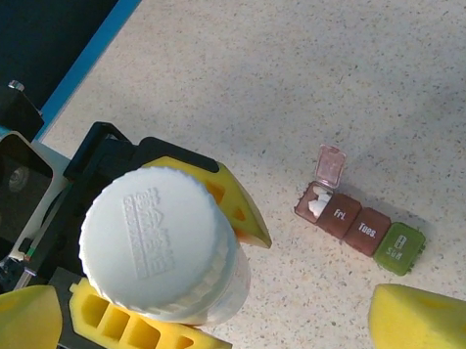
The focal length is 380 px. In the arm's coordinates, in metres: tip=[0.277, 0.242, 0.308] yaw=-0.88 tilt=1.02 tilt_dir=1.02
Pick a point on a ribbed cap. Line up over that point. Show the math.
Ribbed cap: pixel (160, 241)
Where the gripper would land: (374, 341)
Gap right in the picture: about -0.014 m
Gap up in the picture: about 0.016 m
Picture right, in the arm's axes = (cos(yaw), sin(yaw)) = (cos(-0.88), sin(-0.88)) = (0.637, -0.771)
Picture up, in the arm's axes = (-sin(yaw), cos(yaw)) = (0.771, 0.637)
Move = gap right * picture right + gap up * picture up = -0.014 * (0.637, -0.771) + 0.016 * (0.771, 0.637) = (0.003, 0.021) m
Goal = tip + move = (0.277, 0.242) + (0.003, 0.021) = (0.280, 0.263) m
Length of the move = sqrt(0.003^2 + 0.021^2) = 0.021 m
Lined up to begin with (within 0.02 m)? 0.021 >= 0.02, so no
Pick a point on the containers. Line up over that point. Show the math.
Containers: pixel (361, 225)
Where the gripper would land: (374, 341)
Gap right in the picture: about 0.010 m (as if seen from straight overhead; perspective puts the point's pixel left of the landing spot)
Gap up in the picture: about 0.095 m
Picture right, in the arm's axes = (cos(yaw), sin(yaw)) = (cos(-0.88), sin(-0.88)) = (0.637, -0.771)
Picture up, in the arm's axes = (-sin(yaw), cos(yaw)) = (0.771, 0.637)
Move = gap right * picture right + gap up * picture up = 0.010 * (0.637, -0.771) + 0.095 * (0.771, 0.637) = (0.080, 0.053) m
Goal = tip + move = (0.277, 0.242) + (0.080, 0.053) = (0.357, 0.295) m
Length of the move = sqrt(0.080^2 + 0.053^2) = 0.096 m
Lined up to begin with (within 0.02 m)? 0.096 >= 0.02, so no
